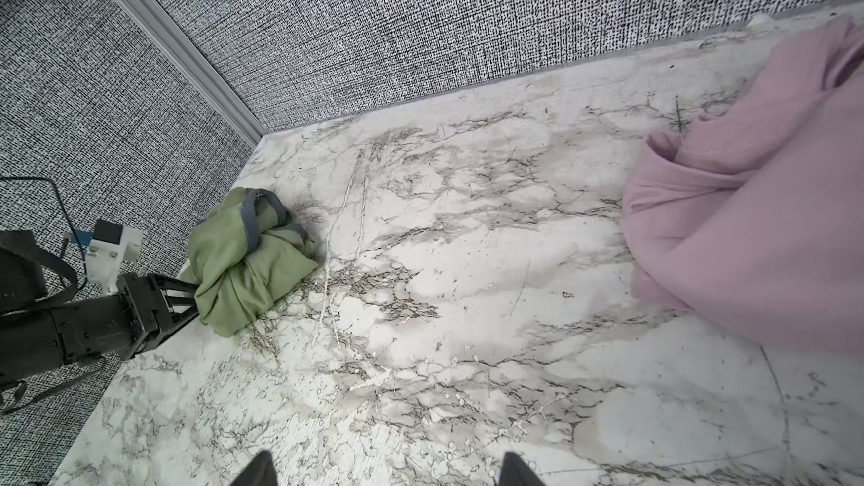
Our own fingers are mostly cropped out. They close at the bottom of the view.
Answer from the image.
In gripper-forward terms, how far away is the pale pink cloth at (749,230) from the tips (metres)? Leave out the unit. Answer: 0.108
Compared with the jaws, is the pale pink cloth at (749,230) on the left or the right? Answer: right
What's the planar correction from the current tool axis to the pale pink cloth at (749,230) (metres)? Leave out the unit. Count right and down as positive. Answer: [0.197, -0.031]
